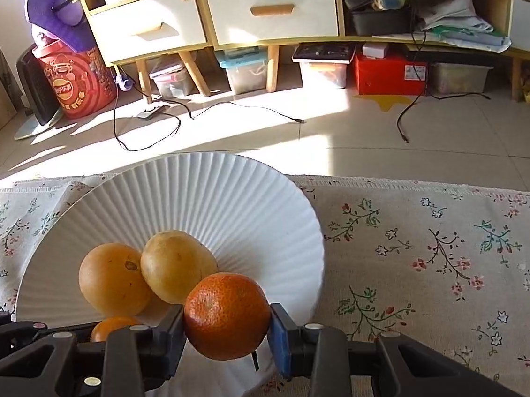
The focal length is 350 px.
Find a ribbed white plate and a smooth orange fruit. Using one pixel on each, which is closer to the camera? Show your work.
Ribbed white plate: at (258, 225), depth ≈ 22.8 cm
Smooth orange fruit: at (227, 310), depth ≈ 12.2 cm
Compare the depths: 12.2 < 22.8
Answer: smooth orange fruit
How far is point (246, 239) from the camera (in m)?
0.230
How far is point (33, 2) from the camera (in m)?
0.850
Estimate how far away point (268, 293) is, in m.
0.193
